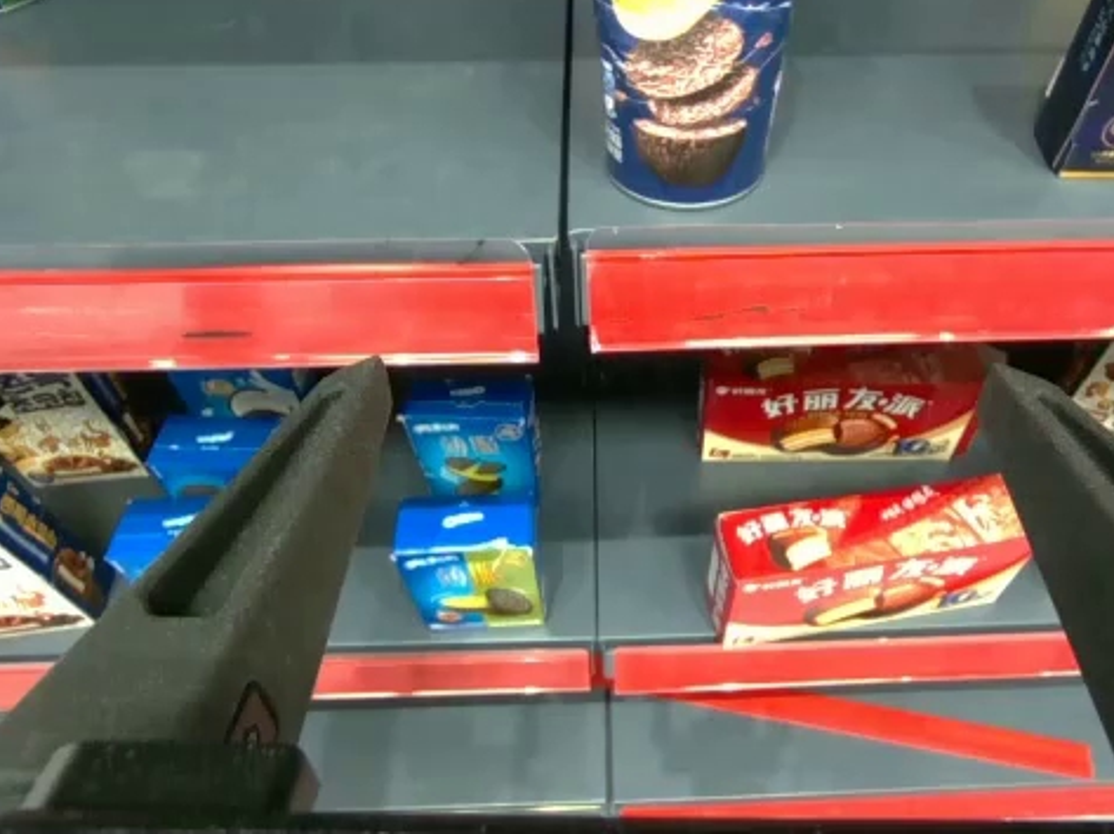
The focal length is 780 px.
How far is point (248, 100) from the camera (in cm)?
36.8
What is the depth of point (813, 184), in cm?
33.4
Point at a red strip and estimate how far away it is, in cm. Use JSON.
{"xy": [1006, 748], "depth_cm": 93.5}
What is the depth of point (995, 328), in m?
0.316
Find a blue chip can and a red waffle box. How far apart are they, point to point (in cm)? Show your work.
Blue chip can: pixel (693, 36), depth ≈ 27.0 cm
Red waffle box: pixel (851, 561), depth ≈ 55.3 cm
Offset in the image plane ≈ 27.3 cm
Depth offset = 55.3 - 27.0 = 28.3 cm
Straight-line distance = √(offset in the image plane² + depth offset²) = √(27.3² + 28.3²) = 39.3 cm
